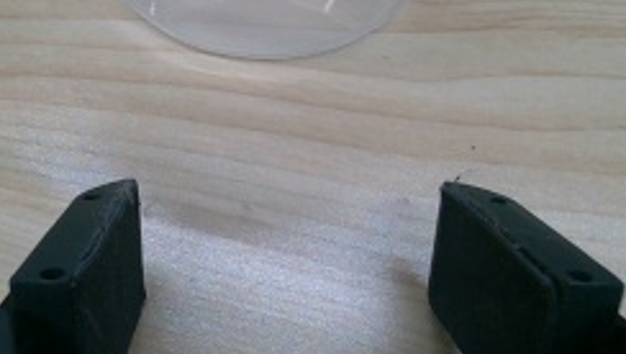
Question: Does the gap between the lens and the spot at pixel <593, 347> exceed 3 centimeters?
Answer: Yep

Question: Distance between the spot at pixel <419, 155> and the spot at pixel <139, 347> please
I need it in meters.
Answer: 0.073 meters

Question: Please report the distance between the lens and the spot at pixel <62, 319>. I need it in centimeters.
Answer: 6.2 centimeters

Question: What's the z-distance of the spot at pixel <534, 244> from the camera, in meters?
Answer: 0.077 meters

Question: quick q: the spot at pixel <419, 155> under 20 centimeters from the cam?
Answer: Yep

